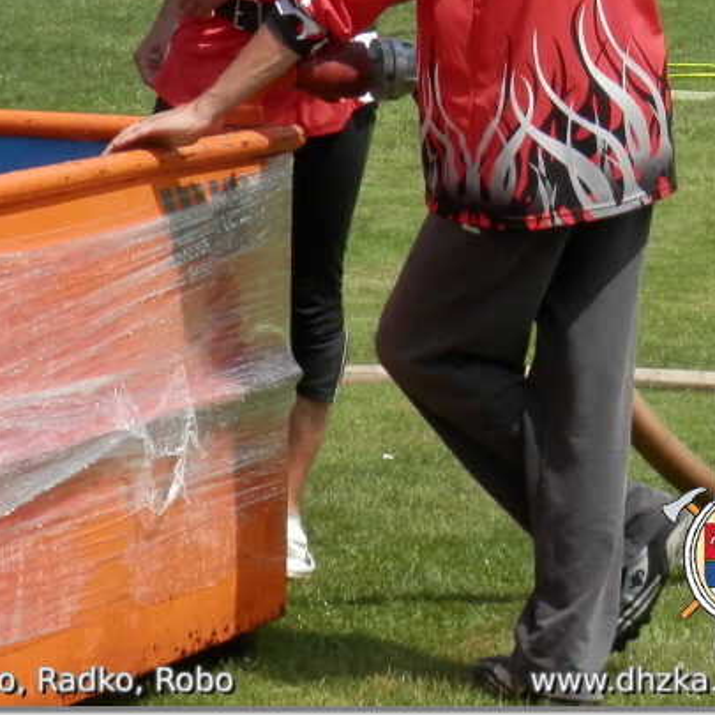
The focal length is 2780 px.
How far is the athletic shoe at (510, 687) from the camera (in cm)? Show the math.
Edge pixels: (479, 661), (582, 706)
Actual span parallel to the image plane ≈ 17.5 cm
Span in pixels = √((582 - 479)² + (706 - 661)²) = 112 px
Distance = focal length · actual span / span in pixels = 2780 · 17.5 / 112 = 434.4 cm
